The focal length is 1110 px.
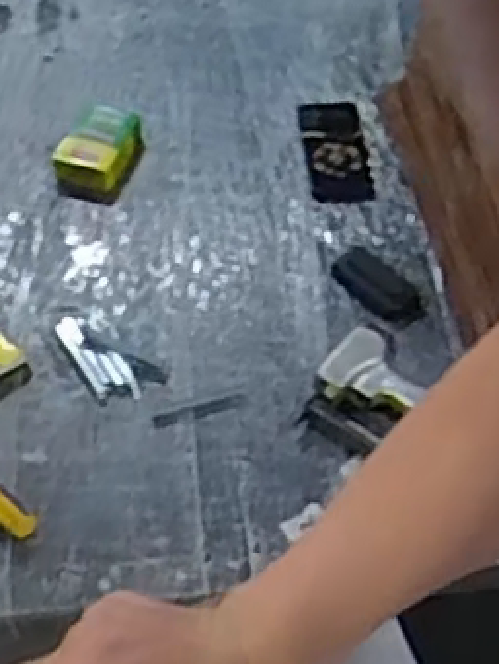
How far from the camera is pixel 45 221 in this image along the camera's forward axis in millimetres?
1334

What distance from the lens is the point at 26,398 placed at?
1165 millimetres

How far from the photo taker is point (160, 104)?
144.6cm

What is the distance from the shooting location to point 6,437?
113.0cm

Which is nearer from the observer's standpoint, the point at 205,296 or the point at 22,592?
the point at 22,592

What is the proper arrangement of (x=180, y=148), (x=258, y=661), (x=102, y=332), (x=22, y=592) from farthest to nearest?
(x=180, y=148) → (x=102, y=332) → (x=22, y=592) → (x=258, y=661)

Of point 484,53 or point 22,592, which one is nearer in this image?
point 22,592

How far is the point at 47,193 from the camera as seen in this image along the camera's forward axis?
135.6cm

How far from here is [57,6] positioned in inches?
61.61

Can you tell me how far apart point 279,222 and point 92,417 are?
0.35 m

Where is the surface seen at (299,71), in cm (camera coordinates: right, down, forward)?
(6.4, -34.5, 151.1)

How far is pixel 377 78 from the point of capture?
1530 mm

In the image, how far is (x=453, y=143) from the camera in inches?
50.61

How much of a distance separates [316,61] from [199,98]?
0.599 feet

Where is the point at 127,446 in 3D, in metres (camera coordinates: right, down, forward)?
(-0.126, 0.119, 1.129)

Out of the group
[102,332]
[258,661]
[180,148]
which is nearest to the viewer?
[258,661]

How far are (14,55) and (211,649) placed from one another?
1.19 metres

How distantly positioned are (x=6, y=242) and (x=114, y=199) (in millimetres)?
139

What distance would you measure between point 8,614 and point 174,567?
162mm

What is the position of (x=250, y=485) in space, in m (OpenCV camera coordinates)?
(0.001, 0.155, 1.104)

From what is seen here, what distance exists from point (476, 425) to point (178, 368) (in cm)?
73.3

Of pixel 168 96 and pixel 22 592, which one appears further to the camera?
pixel 168 96

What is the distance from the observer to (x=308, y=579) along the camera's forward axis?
49.9 centimetres
